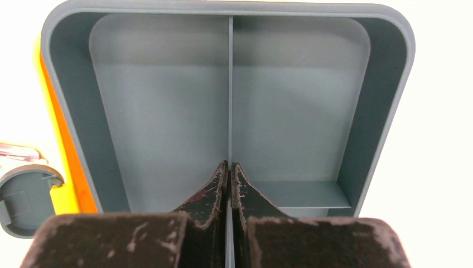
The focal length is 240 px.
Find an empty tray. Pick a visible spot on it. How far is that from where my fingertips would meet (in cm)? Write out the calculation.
Where the fingertips would meet: at (230, 169), depth ≈ 14.9 cm
Empty tray: at (162, 112), depth ≈ 13.8 cm
Ahead = object depth − fingertip depth = 13.8 − 14.9 = -1.1 cm
Right of the fingertips ≈ -3.8 cm
Down from the fingertips ≈ -3.4 cm
Distance = √(ahead² + right² + down²) = √((-1.1)² + (-3.8)² + (-3.4)²) = 5.2 cm
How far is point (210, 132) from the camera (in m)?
0.144
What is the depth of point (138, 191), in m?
0.164
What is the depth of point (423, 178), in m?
0.346
